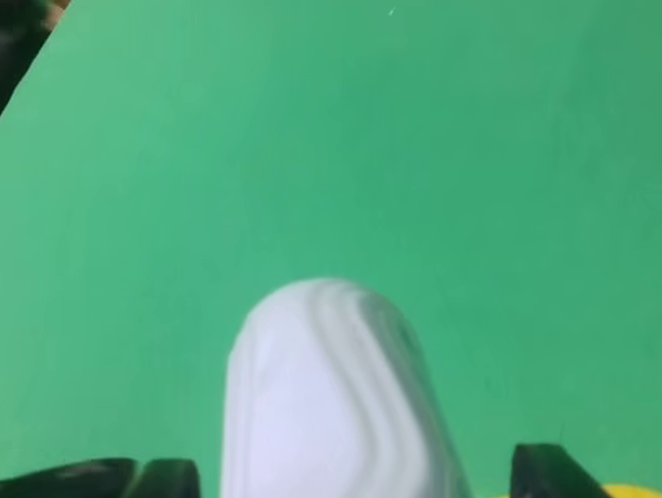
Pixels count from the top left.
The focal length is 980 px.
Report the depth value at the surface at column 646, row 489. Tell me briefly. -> Its depth is about 30.8cm.
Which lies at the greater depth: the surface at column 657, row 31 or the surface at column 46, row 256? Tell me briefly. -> The farther one is the surface at column 46, row 256.
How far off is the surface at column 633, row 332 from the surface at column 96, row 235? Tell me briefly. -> 32.2cm or so.
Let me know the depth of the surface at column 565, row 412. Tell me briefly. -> Depth: 33.6cm.
